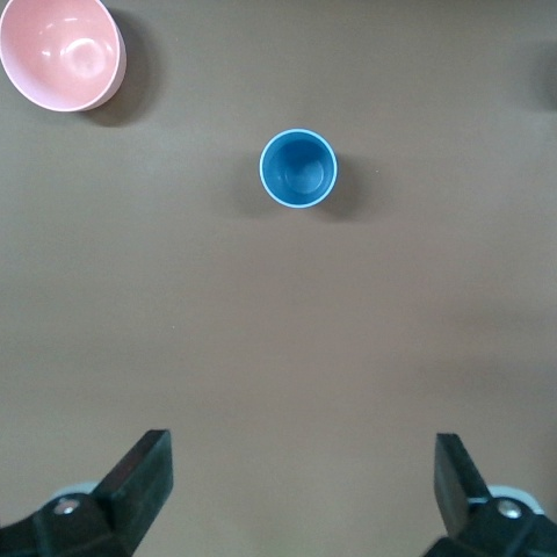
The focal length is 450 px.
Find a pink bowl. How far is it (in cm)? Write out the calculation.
Pixel: (59, 52)
Opposite edges: (0, 56), (125, 56)
Size in pixels = 125 − 0 = 125 px
Physical size ≈ 13.6 cm
Depth = focal length × physical size / size in pixels = 450 × 13.6 / 125 = 49.0 cm
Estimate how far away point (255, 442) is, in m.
0.631
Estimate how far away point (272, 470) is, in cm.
63.8
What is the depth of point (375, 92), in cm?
54.1
